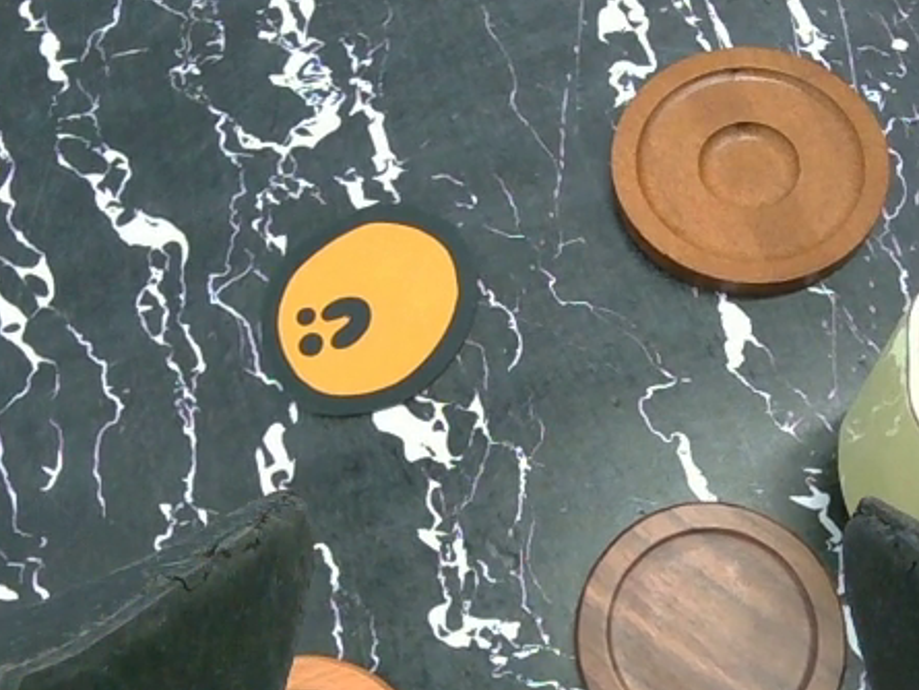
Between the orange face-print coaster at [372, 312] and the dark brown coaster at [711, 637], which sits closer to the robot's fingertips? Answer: The dark brown coaster.
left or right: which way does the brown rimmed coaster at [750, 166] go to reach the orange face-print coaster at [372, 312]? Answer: Left.
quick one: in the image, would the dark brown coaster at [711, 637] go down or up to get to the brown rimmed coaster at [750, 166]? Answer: Up.
